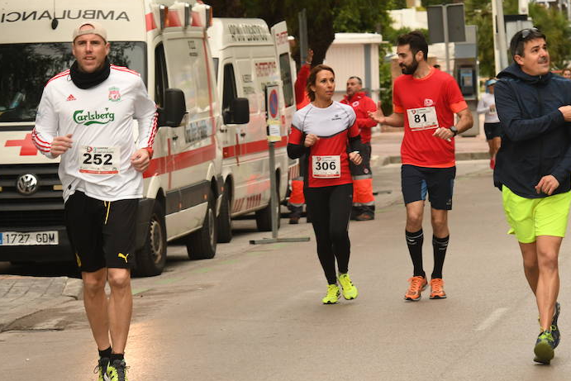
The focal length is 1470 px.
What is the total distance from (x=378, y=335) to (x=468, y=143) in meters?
27.3

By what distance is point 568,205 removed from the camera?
8.55 m

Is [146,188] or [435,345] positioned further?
[146,188]

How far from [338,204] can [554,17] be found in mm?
55997

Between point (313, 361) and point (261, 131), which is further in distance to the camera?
point (261, 131)

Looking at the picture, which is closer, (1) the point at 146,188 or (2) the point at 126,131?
(2) the point at 126,131

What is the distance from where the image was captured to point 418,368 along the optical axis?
8384 mm

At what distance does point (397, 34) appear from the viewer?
6850cm

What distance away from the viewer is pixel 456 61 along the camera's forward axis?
40587 millimetres

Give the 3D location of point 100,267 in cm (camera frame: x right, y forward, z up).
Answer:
(-102, 809, -42)

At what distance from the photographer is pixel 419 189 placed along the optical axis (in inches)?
434

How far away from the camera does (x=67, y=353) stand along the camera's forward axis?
9608 millimetres

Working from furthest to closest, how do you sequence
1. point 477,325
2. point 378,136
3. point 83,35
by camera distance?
point 378,136 → point 477,325 → point 83,35

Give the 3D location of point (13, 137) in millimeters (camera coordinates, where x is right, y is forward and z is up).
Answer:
(-2455, 13312, 478)

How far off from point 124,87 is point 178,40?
668 cm

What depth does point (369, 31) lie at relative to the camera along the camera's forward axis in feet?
184

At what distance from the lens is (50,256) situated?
13320mm

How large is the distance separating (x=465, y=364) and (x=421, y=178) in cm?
287

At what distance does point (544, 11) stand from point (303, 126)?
5628 centimetres

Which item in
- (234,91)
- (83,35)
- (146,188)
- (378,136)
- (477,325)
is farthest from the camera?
(378,136)

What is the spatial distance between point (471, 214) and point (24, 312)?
8740 mm

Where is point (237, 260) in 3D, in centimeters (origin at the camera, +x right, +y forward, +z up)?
(-50, 1527, -73)

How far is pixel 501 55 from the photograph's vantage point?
38319 millimetres
